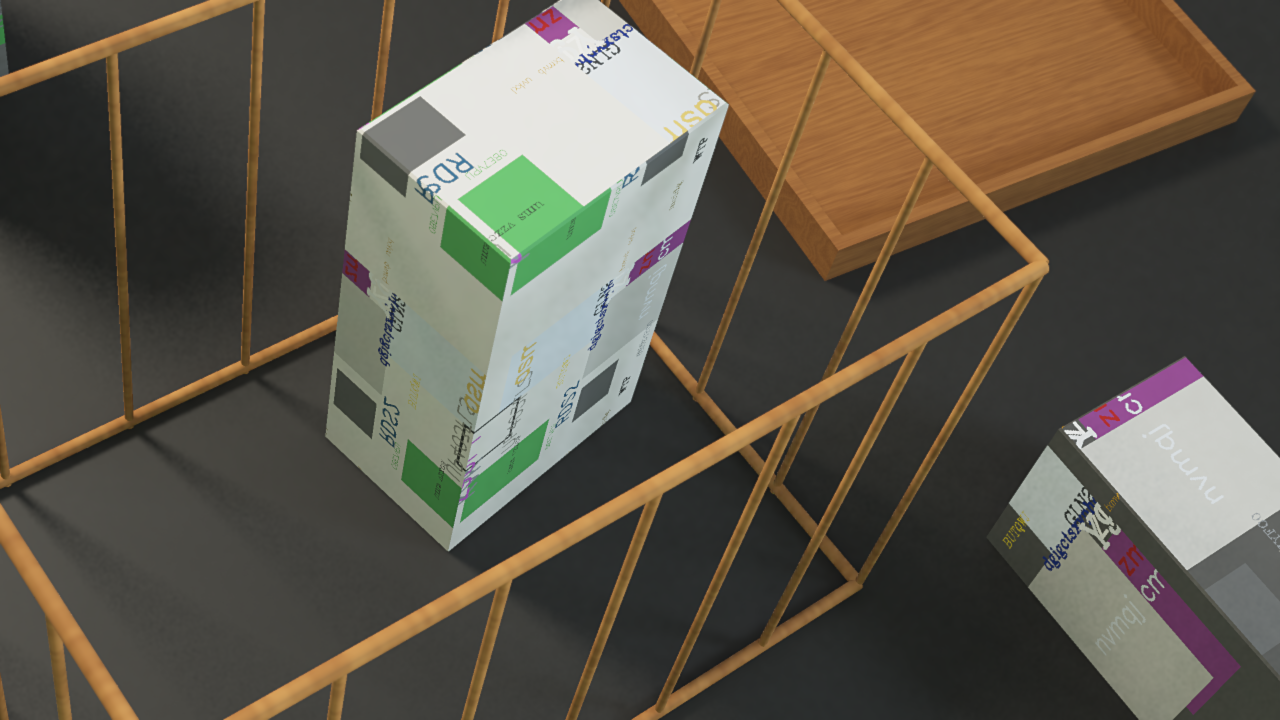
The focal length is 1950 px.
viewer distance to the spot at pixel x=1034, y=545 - 68.7 cm
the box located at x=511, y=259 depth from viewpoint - 53.4 cm
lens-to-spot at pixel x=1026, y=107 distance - 83.7 cm
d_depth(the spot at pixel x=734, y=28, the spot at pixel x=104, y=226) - 11.5 cm
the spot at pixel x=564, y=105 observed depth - 57.0 cm
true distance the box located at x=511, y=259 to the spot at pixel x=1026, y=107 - 37.2 cm
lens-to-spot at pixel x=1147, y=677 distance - 66.4 cm
